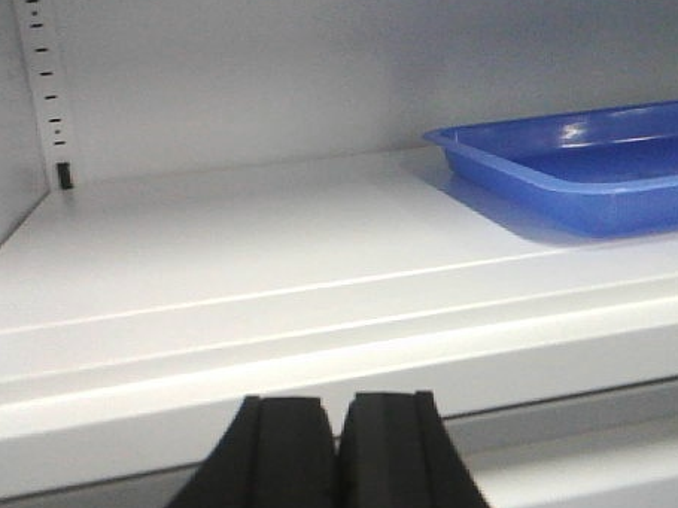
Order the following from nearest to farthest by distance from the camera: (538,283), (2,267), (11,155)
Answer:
1. (538,283)
2. (2,267)
3. (11,155)

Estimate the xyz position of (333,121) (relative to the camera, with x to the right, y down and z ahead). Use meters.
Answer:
(-0.006, -0.124, 0.686)

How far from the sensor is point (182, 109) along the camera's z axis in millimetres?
654

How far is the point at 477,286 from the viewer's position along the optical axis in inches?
13.33

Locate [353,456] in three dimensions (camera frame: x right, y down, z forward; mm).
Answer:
(2, 26, 95)

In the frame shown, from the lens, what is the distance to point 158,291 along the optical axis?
36.5 centimetres

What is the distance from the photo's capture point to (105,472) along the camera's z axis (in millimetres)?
264

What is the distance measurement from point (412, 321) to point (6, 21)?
443 mm

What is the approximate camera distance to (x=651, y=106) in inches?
24.58

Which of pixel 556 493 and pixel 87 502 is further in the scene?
pixel 556 493

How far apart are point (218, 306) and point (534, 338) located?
142mm

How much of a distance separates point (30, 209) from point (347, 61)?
0.991ft

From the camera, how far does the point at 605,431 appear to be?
0.315 meters

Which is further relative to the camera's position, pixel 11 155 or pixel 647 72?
pixel 647 72

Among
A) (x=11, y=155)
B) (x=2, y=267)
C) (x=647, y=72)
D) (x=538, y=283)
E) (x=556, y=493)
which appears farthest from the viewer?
(x=647, y=72)

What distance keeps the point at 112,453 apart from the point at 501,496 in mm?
156

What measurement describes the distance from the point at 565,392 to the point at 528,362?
0.072 ft

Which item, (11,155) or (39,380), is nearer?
(39,380)

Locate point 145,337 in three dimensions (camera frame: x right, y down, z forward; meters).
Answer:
(-0.082, 0.035, 0.311)

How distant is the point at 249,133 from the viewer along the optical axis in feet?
2.206

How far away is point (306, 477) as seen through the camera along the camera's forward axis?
0.092 meters

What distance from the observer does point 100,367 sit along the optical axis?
282 millimetres

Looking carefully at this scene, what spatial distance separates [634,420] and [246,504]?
0.855ft
